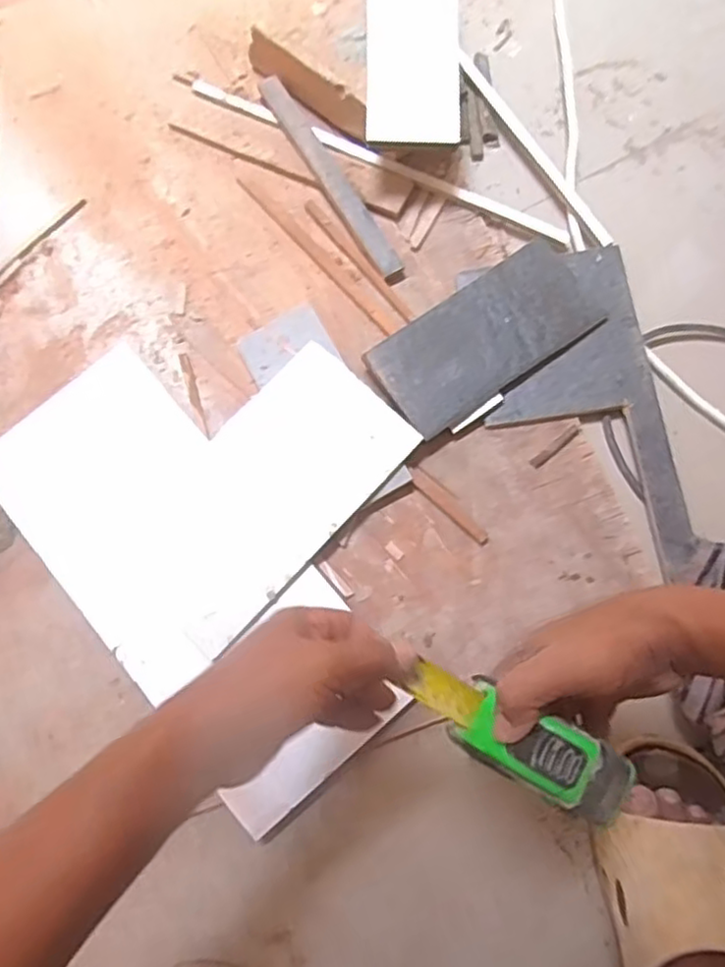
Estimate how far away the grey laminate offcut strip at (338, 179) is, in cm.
63.0
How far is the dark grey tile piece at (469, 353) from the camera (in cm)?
58.7
